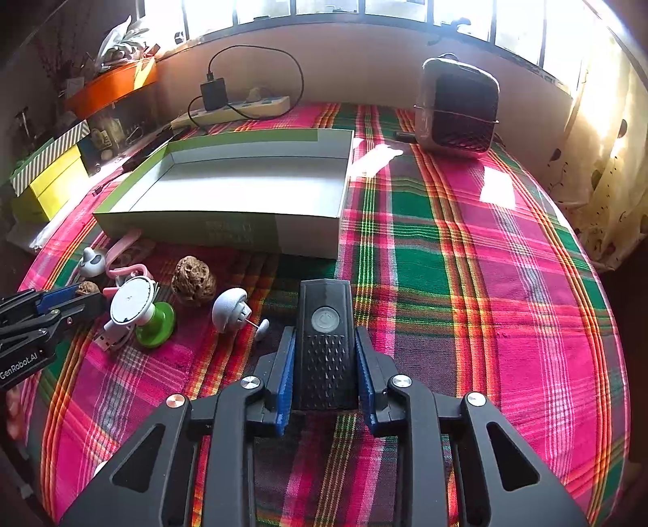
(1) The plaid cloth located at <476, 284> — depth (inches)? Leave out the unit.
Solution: 5.9
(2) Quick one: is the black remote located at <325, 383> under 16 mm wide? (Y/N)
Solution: N.
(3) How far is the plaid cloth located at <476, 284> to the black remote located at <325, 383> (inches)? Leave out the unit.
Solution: 4.8
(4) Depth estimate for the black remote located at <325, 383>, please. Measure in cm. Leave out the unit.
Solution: 9.6
